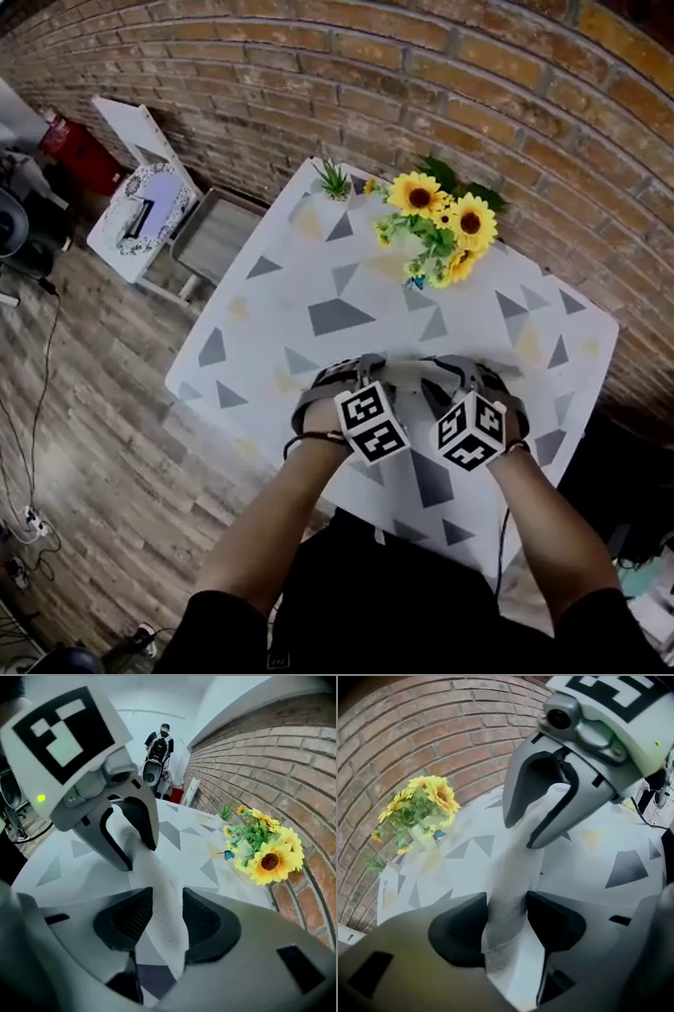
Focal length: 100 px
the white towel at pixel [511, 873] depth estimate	10.6 centimetres.
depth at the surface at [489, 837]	21.4 centimetres.
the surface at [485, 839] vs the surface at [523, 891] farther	The surface at [485, 839].
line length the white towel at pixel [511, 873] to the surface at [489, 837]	12.4 centimetres.
